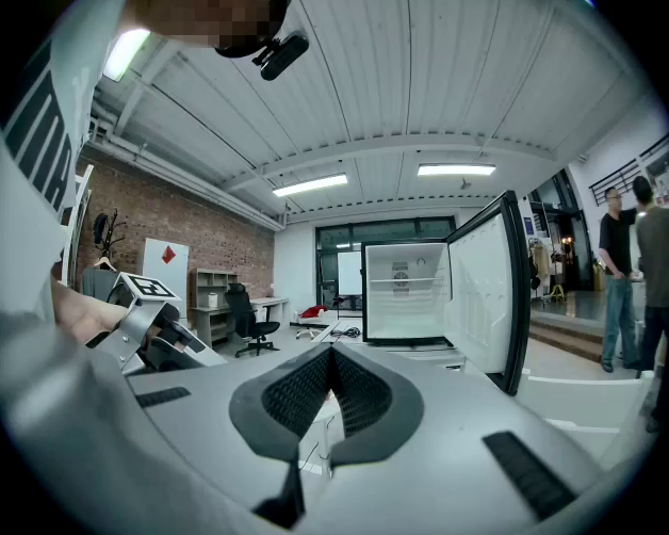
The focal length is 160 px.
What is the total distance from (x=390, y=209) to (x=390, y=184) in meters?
0.74

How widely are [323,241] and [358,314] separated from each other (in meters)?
2.05

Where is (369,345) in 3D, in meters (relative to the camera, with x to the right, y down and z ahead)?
(0.163, 0.368, 0.705)

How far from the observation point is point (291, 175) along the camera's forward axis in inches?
96.20

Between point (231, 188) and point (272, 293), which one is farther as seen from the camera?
point (272, 293)

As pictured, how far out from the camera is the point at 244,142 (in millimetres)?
1606

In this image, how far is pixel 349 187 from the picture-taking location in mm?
2896

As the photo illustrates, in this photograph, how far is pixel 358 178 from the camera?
2.60m

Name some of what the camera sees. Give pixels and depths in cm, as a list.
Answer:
- open fridge [404,296]: 85.7 cm

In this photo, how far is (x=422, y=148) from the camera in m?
1.59

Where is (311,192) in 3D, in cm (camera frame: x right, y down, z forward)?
(-46.5, -153.5, 307.0)

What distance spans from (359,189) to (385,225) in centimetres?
121.1

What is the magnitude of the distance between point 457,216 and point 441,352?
3.81 meters

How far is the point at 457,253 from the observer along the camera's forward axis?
53.1cm

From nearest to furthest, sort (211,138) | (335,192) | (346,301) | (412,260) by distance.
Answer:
(412,260) < (211,138) < (335,192) < (346,301)

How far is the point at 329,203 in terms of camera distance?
3.56 m

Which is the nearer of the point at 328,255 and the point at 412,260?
the point at 412,260

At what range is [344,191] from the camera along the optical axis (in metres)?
3.04
